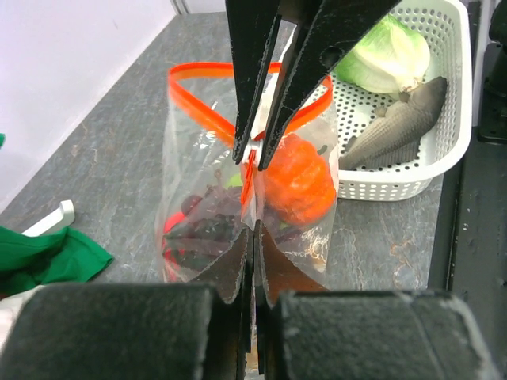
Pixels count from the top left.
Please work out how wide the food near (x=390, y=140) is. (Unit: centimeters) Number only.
7
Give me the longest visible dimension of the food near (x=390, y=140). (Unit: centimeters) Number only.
15
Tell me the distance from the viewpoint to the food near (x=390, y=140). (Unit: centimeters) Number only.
40
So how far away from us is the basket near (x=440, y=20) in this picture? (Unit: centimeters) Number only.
45
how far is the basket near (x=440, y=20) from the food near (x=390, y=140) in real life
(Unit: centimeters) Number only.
21
